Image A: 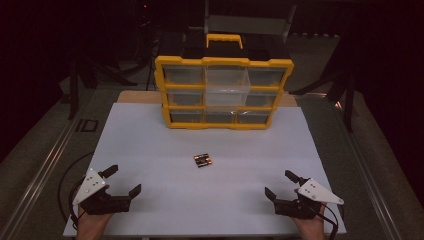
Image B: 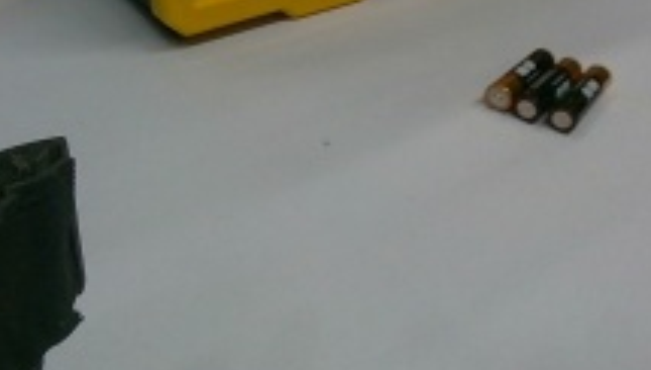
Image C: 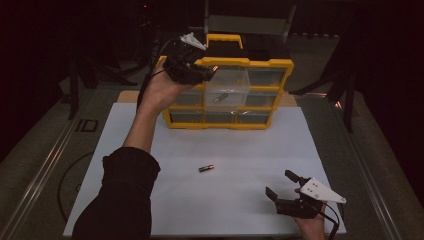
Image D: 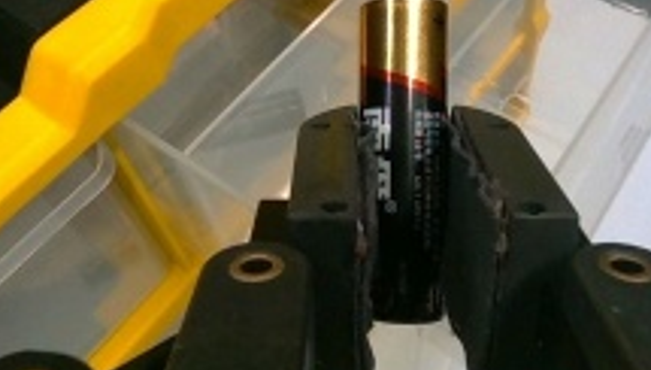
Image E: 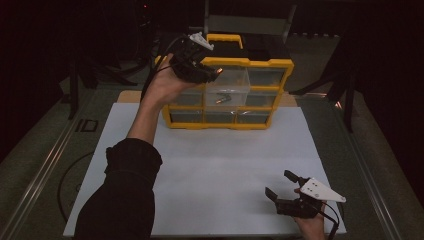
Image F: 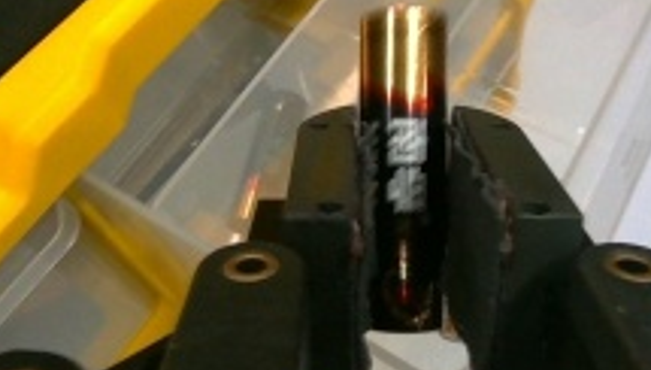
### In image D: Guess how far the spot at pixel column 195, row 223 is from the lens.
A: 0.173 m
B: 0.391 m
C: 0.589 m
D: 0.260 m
A

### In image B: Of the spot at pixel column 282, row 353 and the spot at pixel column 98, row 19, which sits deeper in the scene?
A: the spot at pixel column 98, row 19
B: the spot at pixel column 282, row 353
A

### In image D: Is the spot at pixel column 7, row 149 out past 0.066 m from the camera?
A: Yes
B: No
A

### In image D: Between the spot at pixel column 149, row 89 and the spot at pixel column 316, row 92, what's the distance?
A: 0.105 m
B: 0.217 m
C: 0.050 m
C

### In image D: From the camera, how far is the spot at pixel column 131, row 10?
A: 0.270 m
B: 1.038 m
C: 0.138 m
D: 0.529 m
C

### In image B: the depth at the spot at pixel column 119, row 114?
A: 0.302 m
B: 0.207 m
A

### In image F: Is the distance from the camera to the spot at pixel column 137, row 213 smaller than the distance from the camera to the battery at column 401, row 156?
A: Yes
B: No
B

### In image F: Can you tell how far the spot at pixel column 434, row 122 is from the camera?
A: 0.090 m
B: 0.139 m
A

